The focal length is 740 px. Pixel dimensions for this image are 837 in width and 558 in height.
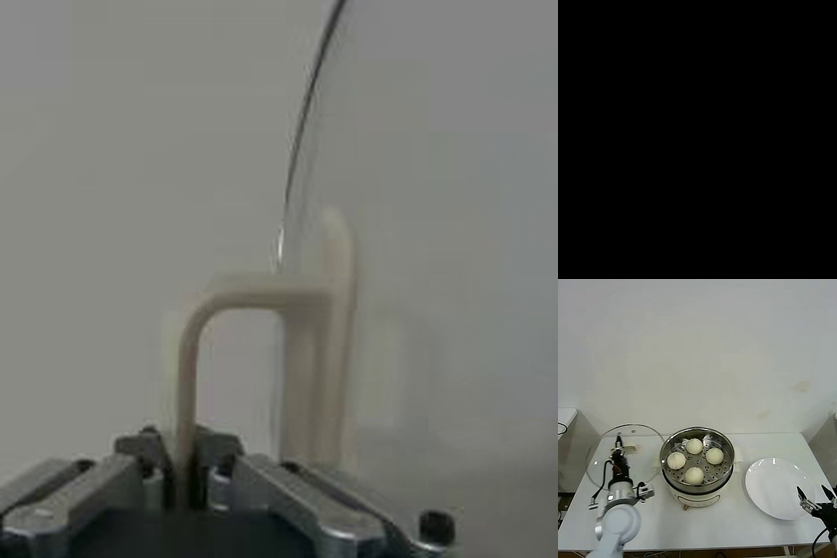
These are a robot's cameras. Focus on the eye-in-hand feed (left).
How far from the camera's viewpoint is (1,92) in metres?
0.48

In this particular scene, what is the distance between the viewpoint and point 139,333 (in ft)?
1.90

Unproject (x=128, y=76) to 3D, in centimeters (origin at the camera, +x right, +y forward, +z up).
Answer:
(-10.4, 49.5, 14.0)

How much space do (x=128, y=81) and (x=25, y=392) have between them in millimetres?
272

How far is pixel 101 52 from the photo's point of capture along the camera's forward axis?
1.587 ft

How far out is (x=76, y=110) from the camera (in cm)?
49.9

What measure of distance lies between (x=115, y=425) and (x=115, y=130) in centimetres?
25.0

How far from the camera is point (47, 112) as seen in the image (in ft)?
1.63

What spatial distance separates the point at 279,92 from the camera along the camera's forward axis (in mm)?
511

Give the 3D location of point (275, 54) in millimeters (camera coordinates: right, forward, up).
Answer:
(-4, 501, 152)

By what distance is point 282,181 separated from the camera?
53.5cm

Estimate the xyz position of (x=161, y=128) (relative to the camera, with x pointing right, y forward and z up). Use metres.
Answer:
(-0.084, 0.513, 0.107)

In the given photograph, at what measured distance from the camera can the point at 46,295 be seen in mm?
556

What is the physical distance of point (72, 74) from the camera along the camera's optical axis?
48.7 cm
